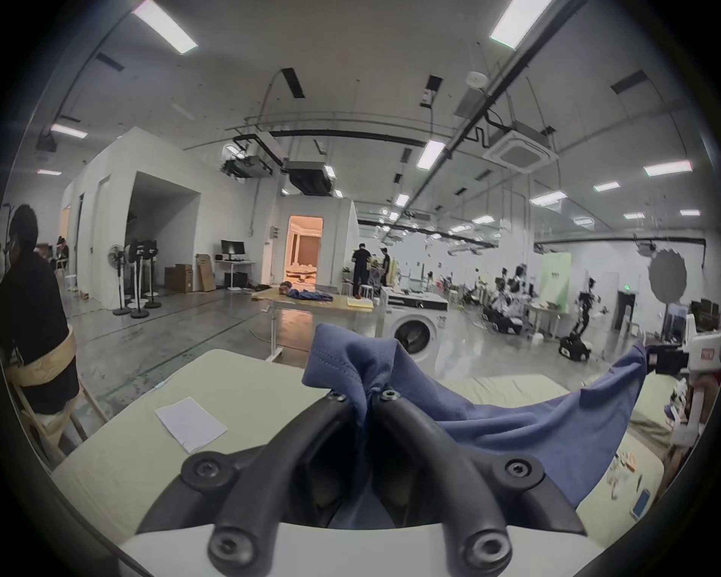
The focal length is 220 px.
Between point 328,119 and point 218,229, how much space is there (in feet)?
13.858

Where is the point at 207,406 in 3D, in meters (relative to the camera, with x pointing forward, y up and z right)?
(0.520, -0.389, -0.504)

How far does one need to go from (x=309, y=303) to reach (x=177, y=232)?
4.869m

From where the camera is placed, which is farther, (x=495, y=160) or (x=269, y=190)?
(x=269, y=190)

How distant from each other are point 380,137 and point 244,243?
482.2cm

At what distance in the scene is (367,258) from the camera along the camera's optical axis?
5.977 metres

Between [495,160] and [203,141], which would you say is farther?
[203,141]

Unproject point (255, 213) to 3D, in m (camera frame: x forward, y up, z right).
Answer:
(5.804, 2.280, -3.215)

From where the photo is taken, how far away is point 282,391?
28.90 inches

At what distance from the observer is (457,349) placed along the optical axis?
3.157 meters

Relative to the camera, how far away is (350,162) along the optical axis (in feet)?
25.218

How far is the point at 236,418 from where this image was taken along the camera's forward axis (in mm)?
521

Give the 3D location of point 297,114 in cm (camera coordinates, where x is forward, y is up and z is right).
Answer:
(472.5, 508.5, -182.2)

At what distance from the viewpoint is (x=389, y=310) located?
6.214 feet

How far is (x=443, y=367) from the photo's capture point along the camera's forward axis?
2.472 meters

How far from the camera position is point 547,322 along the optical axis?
4281 mm

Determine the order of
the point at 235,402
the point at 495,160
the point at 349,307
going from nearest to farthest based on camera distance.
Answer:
the point at 235,402
the point at 349,307
the point at 495,160

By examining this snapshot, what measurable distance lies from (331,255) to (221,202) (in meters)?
3.683

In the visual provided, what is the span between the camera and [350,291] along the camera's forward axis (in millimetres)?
6513

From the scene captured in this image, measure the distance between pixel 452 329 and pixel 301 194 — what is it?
19.667 feet

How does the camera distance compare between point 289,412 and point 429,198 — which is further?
point 429,198

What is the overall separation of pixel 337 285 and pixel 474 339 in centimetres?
439.5

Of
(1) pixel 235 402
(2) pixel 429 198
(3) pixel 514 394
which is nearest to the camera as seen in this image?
(1) pixel 235 402
